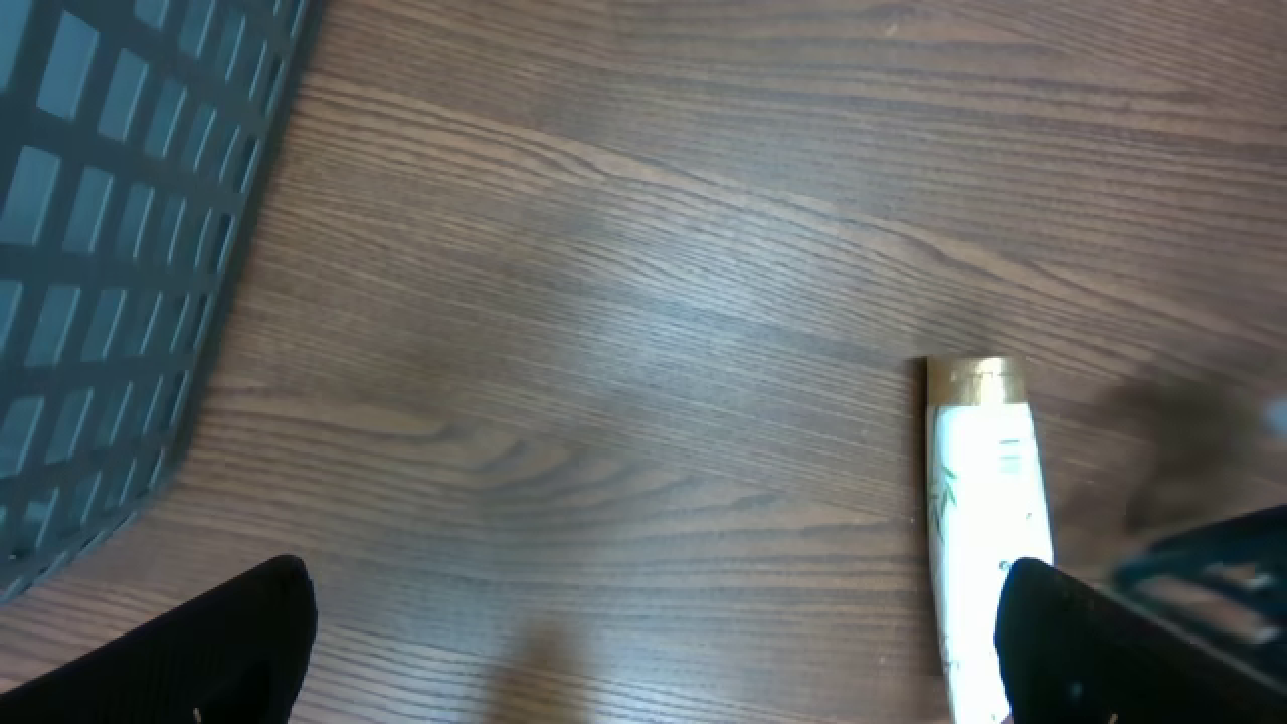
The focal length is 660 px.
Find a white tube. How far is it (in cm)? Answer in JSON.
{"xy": [990, 521], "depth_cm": 33.0}
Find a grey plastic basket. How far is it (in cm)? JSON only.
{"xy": [149, 83], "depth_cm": 20.2}
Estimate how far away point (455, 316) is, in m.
0.34
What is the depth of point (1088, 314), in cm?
37.5
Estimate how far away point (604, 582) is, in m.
0.36
